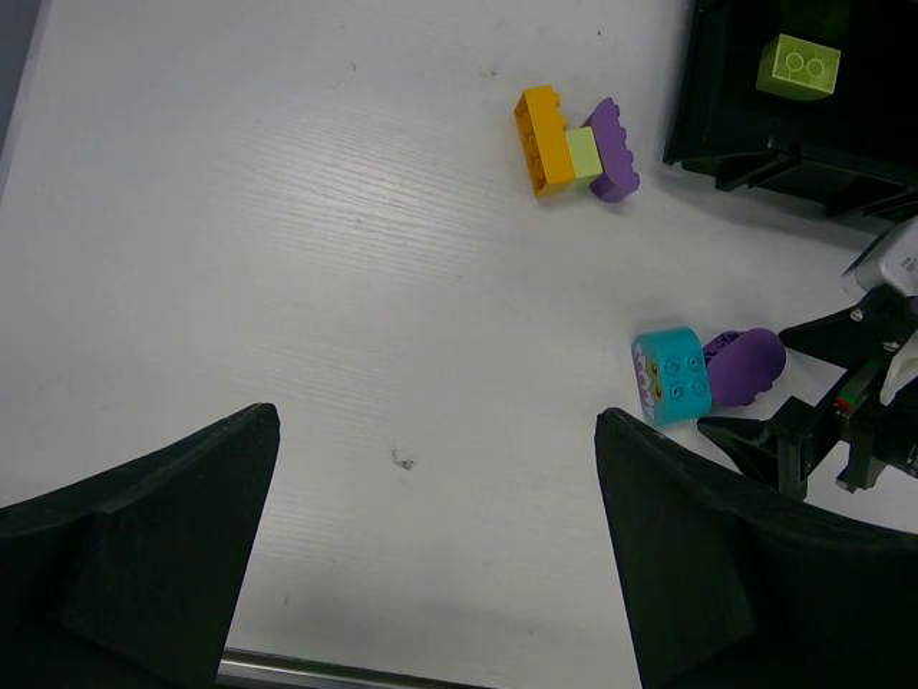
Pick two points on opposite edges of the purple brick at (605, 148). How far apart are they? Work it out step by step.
True size ≈ 6.0 cm
Edge pixels: (595, 110), (619, 200)
Apparent size = √((619 - 595)² + (200 - 110)²) = 93 px
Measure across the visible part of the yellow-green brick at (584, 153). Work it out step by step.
True size ≈ 3.5 cm
Edge pixels: (581, 128), (589, 184)
Apparent size = √((589 - 581)² + (184 - 128)²) = 57 px
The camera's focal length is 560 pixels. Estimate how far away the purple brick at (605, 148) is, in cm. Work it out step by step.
Depth = focal length × true size / apparent size = 560 × 6.0 / 93 = 36.1 cm
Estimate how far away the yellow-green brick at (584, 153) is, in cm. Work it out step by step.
Depth = focal length × true size / apparent size = 560 × 3.5 / 57 = 34.4 cm
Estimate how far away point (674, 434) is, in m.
0.40
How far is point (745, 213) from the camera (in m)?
0.41
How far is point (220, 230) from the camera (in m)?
0.36
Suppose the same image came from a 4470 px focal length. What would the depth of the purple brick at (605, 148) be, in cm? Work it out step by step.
Depth = focal length × true size / apparent size = 4470 × 6.0 / 93 = 288.4 cm
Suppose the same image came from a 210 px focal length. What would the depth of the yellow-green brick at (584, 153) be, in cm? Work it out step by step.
Depth = focal length × true size / apparent size = 210 × 3.5 / 57 = 12.9 cm
